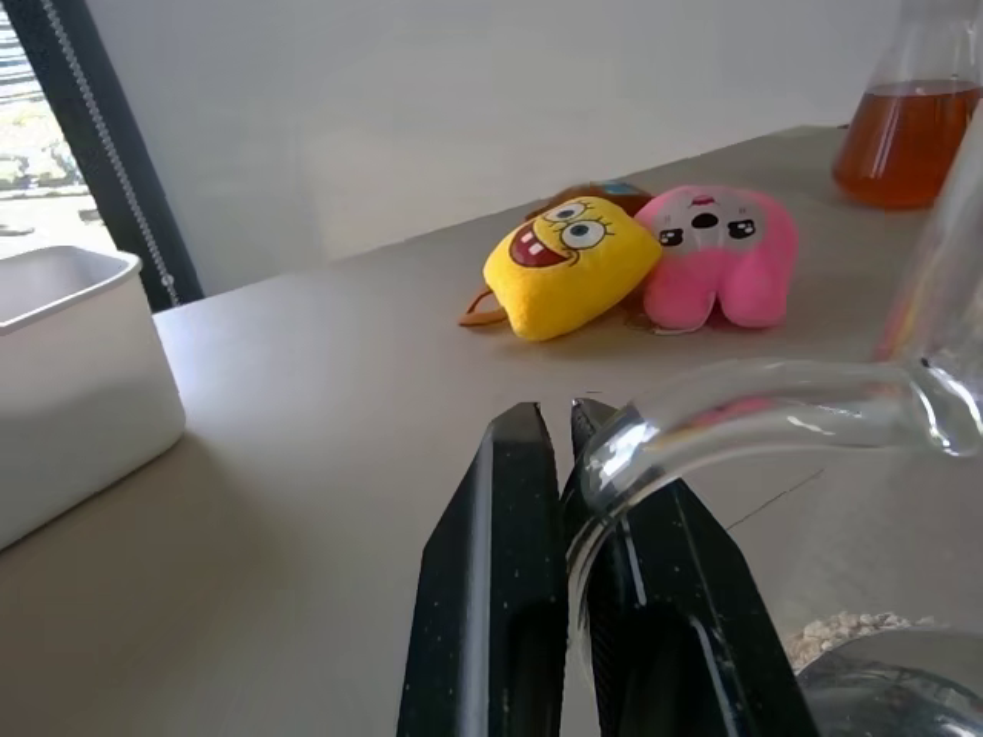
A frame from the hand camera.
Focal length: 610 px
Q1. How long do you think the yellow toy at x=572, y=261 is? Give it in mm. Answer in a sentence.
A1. I make the yellow toy at x=572, y=261 about 111 mm.

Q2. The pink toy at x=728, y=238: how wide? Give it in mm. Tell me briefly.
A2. roughly 71 mm

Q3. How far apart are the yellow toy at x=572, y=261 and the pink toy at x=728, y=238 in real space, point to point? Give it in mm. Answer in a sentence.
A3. It's about 84 mm.

